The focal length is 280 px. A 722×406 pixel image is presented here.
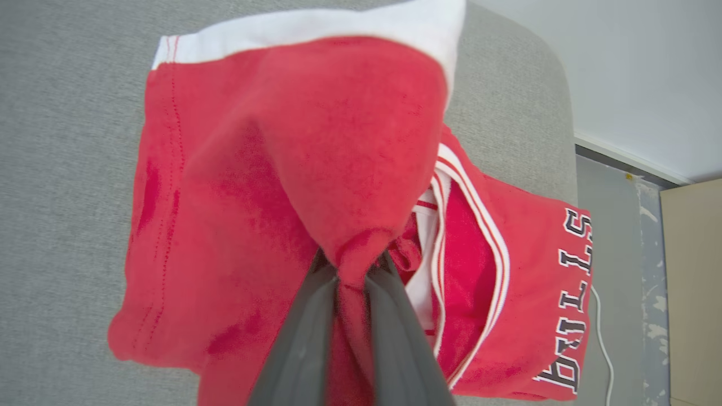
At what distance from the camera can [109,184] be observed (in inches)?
6.39

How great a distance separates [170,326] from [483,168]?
26.1 cm

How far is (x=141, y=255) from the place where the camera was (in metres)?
0.15

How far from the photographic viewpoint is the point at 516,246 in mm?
218

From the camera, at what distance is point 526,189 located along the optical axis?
0.26 metres

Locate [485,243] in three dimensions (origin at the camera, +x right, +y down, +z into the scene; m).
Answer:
(0.091, 0.015, 0.201)

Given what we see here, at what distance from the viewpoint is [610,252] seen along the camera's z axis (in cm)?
77.0

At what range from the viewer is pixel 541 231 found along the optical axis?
0.753 feet

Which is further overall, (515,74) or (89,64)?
(515,74)

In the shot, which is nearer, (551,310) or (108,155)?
(108,155)

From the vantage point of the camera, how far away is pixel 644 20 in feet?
1.21

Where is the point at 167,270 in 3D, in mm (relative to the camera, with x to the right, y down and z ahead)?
(-107, 27, 150)

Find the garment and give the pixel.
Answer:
(225,214)

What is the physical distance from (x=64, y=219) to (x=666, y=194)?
4.595ft

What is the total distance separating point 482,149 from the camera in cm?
25.3

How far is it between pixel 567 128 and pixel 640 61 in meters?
0.30

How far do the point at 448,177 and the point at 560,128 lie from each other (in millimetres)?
215

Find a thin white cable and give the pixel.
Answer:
[599,334]

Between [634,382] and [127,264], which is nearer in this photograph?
[127,264]
